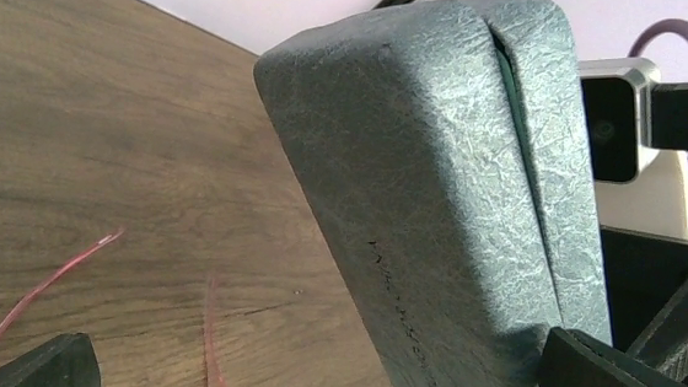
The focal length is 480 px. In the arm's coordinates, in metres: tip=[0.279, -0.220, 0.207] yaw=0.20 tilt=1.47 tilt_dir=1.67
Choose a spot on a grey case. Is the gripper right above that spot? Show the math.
Grey case: pixel (391, 103)
Going straight down, the gripper lands at: (318, 360)
Offset right in the picture ≈ -0.027 m (as if seen from straight overhead; perspective puts the point's pixel right of the landing spot)
Offset up in the picture ≈ 0.014 m
Picture right, in the arm's axes = (cos(yaw), sin(yaw)) = (cos(0.20), sin(0.20)) = (0.980, 0.199)
Picture up, in the arm's axes = (-sin(yaw), cos(yaw)) = (-0.199, 0.980)
Move = offset right × picture right + offset up × picture up = -0.027 × (0.980, 0.199) + 0.014 × (-0.199, 0.980) = (-0.029, 0.008) m
Goal = tip + move = (0.279, -0.220) + (-0.029, 0.008) = (0.250, -0.212) m
Distance to move = √((-0.029)² + 0.008²) = 0.030 m
Lined up (within 0.02 m)? 0.030 ≥ 0.02, so no
